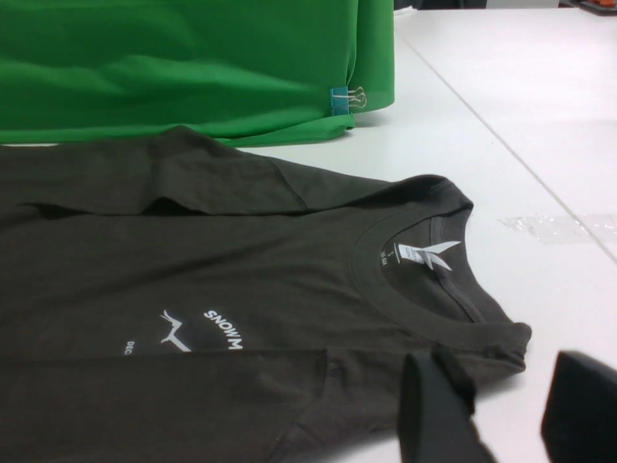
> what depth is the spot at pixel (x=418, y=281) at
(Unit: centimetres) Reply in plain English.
Looks like 40.6 centimetres.
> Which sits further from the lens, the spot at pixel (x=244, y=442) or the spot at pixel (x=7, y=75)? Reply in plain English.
I'd go with the spot at pixel (x=7, y=75).
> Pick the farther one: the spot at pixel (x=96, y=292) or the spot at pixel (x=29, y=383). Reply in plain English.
The more distant is the spot at pixel (x=96, y=292).
